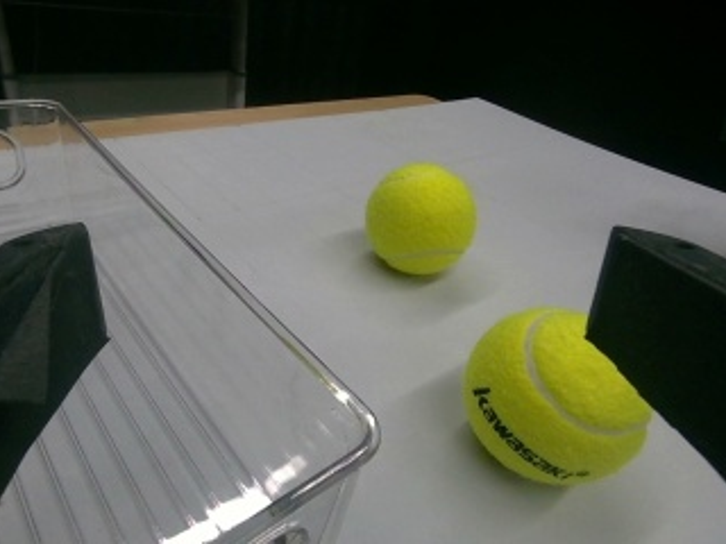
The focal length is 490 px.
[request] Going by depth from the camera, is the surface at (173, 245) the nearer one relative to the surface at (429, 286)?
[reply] yes
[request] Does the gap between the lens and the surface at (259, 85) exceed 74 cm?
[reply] yes
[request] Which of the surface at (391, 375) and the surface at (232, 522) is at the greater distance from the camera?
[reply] The surface at (391, 375) is deeper.
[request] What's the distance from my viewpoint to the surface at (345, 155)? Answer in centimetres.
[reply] Roughly 45.8 cm.
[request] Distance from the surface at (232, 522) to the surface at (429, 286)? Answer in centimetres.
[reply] About 18.2 cm, straight-line.
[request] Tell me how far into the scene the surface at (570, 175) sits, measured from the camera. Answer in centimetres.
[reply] That's 52.7 cm.
